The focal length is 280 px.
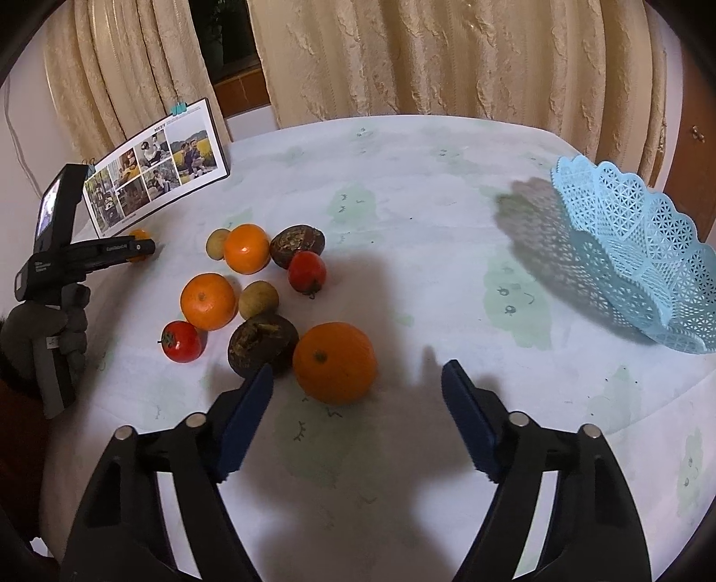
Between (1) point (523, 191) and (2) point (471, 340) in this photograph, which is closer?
(2) point (471, 340)

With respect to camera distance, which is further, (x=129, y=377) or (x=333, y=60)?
(x=333, y=60)

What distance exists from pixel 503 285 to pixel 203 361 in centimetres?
20.5

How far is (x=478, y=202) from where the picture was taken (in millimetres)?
228

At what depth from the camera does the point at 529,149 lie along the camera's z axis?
12.29 inches

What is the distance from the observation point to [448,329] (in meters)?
0.15

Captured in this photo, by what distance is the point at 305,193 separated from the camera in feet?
0.92

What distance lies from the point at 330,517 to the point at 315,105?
0.76 m

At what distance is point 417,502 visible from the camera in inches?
3.69

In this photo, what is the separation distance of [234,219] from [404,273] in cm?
19.9

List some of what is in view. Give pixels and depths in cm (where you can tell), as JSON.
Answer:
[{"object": "large orange", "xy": [334, 361], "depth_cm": 11.5}, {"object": "blue lattice basket", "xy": [636, 251]}]

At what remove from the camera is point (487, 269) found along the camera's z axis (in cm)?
17.4

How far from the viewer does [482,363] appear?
0.13 m

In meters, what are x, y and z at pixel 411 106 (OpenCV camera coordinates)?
(0.133, -0.437, 0.525)

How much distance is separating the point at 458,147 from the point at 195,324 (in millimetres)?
366

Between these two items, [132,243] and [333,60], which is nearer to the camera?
[132,243]

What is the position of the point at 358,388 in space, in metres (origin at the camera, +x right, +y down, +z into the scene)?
(0.001, 0.042, 0.117)

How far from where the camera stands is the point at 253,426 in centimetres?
8.4
